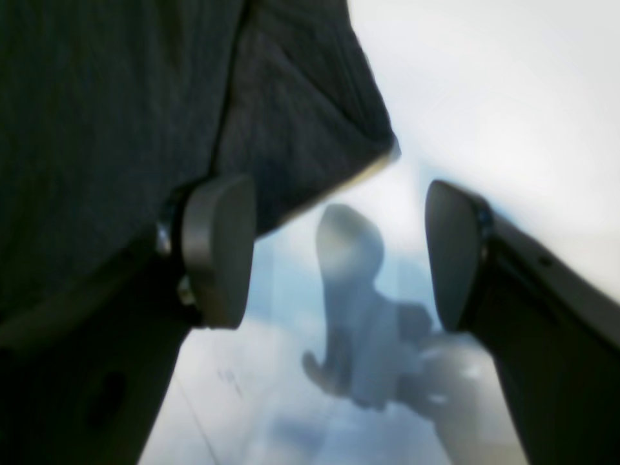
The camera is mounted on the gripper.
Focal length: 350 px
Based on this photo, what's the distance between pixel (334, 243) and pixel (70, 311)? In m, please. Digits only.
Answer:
0.103
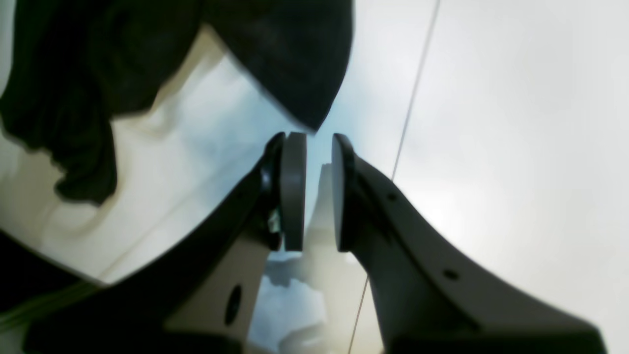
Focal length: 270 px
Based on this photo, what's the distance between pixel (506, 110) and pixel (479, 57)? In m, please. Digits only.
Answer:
0.036
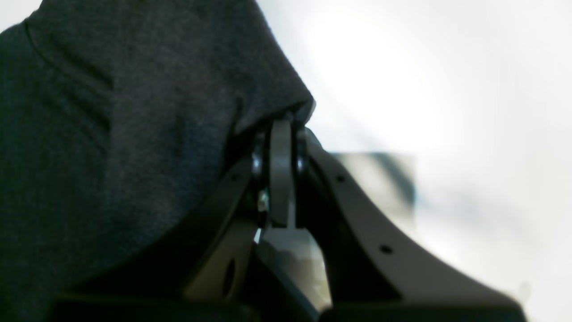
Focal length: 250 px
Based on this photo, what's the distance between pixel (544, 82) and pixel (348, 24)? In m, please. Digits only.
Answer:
0.087
